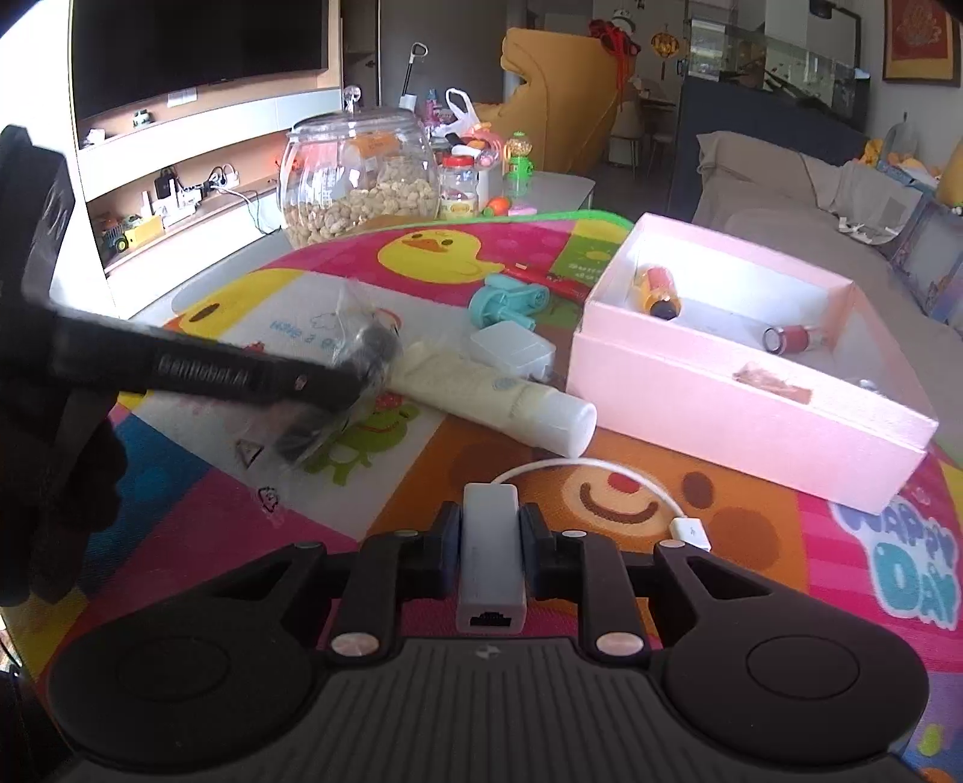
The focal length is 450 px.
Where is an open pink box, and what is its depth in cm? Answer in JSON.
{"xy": [722, 392], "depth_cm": 18.8}
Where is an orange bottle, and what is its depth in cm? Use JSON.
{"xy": [659, 293], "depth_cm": 30.7}
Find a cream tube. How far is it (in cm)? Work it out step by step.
Position in the image: (481, 392)
Edge pixels: (396, 360), (592, 437)
Size in pixels = √((592 − 396)² + (437 − 360)²) = 211 px
Actual size ≈ 11.0 cm
Distance from the camera = focal length × actual size / size in pixels = 450 × 11.0 / 211 = 23.5 cm
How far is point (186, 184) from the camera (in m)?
1.732
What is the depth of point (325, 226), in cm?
61.0
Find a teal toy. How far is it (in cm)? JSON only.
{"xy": [505, 300], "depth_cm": 29.6}
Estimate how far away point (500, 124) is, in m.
1.776
